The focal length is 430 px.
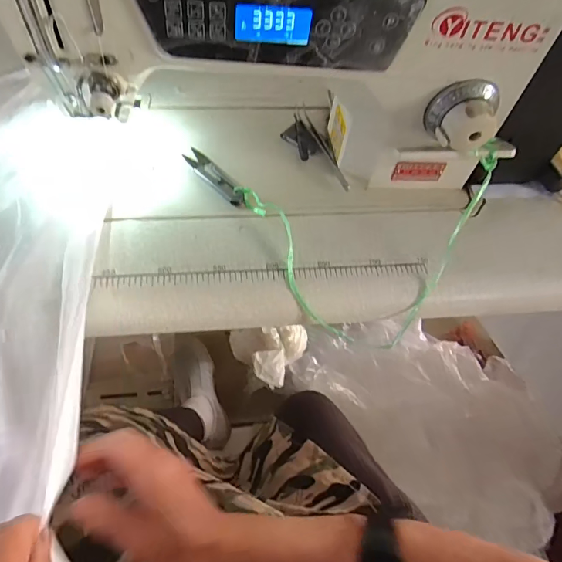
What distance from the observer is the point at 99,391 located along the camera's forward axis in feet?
3.181

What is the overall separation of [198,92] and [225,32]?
23.1cm

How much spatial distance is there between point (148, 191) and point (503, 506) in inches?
26.11

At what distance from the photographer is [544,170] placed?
473 millimetres

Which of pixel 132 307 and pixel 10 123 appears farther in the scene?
pixel 10 123

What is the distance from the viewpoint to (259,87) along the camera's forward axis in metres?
0.529

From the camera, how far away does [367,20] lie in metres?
0.312

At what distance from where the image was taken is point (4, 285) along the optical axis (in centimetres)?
33.6

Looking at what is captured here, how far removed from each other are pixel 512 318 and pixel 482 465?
0.234 meters

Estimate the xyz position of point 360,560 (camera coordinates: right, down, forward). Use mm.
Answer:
(53, 190, 312)

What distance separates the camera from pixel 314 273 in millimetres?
408

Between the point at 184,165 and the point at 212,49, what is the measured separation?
0.158 m

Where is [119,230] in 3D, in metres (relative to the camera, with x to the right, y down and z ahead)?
(-0.157, -0.050, 0.408)

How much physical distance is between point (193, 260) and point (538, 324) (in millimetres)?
574

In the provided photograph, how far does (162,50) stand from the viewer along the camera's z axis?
1.040 ft

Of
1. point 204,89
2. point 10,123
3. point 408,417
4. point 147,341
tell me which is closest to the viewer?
point 10,123

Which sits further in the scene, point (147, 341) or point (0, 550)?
point (147, 341)

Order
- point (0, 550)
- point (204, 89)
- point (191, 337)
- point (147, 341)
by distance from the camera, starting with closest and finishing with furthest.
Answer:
point (0, 550) → point (204, 89) → point (191, 337) → point (147, 341)

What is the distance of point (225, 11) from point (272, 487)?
1.603 ft

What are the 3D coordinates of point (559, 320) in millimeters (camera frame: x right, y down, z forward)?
(419, 57, 672)

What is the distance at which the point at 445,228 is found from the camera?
43.7 centimetres

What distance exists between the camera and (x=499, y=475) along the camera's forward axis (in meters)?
0.677

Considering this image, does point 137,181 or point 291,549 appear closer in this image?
point 291,549
